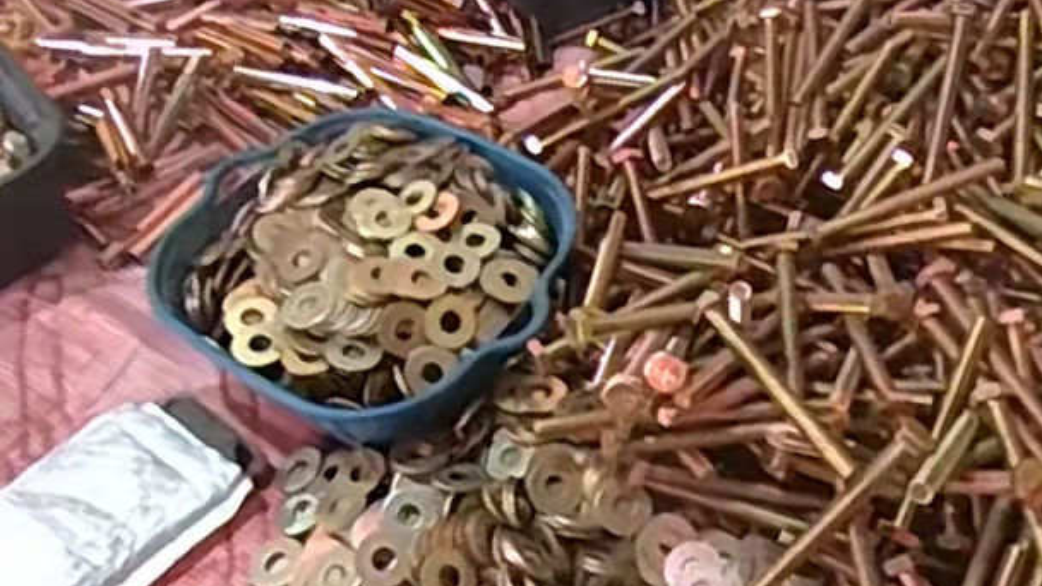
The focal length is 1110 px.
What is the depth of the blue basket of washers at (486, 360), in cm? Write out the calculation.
Edges: (221, 161), (501, 369)
Physical size ≈ 18.1 cm
Size in the image = √((501 − 221)² + (369 − 161)²) = 349 px
Distance from the camera = focal length × physical size ÷ size in the image = 1110 × 18.1 ÷ 349 = 57.6 cm
